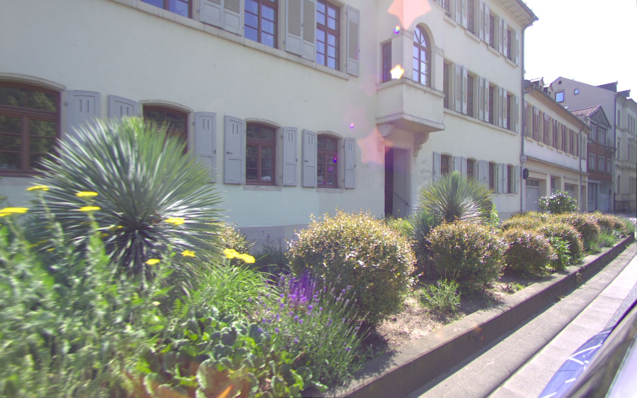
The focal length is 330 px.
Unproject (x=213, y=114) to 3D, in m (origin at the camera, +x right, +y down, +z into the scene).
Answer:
(-2.18, -1.68, 7.13)

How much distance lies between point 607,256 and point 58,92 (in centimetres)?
1152

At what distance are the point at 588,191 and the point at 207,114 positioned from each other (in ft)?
119

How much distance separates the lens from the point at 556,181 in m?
24.3

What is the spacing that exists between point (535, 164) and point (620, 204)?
31.8m

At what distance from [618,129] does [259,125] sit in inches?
1945

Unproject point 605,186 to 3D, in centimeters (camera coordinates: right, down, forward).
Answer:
(3293, -95, 3720)

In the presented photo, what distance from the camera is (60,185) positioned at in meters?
2.05

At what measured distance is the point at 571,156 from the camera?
25817mm

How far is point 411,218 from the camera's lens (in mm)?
5872

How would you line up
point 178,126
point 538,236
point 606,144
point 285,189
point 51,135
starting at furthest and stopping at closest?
1. point 606,144
2. point 285,189
3. point 178,126
4. point 538,236
5. point 51,135

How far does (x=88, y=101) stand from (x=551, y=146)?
25578 mm

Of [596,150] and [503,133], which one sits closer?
[503,133]

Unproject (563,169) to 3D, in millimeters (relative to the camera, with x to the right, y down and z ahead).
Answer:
(18160, -1827, 24023)

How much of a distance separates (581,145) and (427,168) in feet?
80.0

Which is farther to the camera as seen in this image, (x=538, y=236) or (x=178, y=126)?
(x=178, y=126)

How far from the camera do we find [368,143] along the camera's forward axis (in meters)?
10.4

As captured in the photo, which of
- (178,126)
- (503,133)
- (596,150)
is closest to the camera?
(178,126)

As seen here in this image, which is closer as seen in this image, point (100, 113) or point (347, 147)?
point (100, 113)

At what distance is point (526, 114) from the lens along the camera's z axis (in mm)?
18509

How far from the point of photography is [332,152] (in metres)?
9.61

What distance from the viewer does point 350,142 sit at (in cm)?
980

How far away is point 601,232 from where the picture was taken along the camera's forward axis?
873cm
